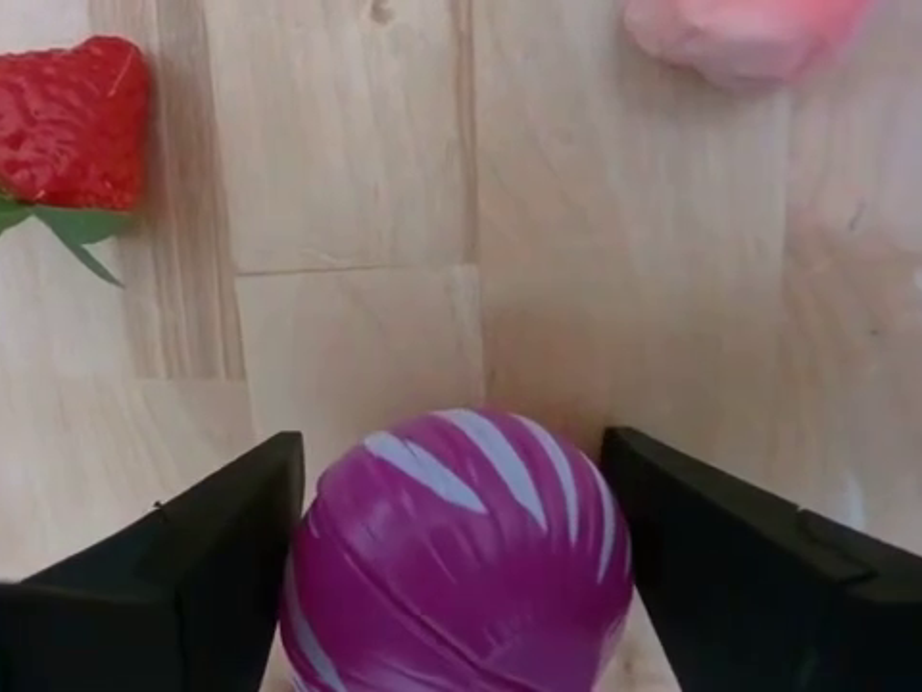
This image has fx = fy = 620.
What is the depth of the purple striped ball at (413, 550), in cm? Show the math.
True size ≈ 4.5 cm
Edges: (292, 550), (629, 550)
Size in the image = 629 - 292 = 337 px
Distance = focal length × true size / size in the image = 620 × 4.5 / 337 = 8.3 cm
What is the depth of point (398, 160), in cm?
10.6
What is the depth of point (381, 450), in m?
0.085
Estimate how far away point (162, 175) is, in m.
0.118
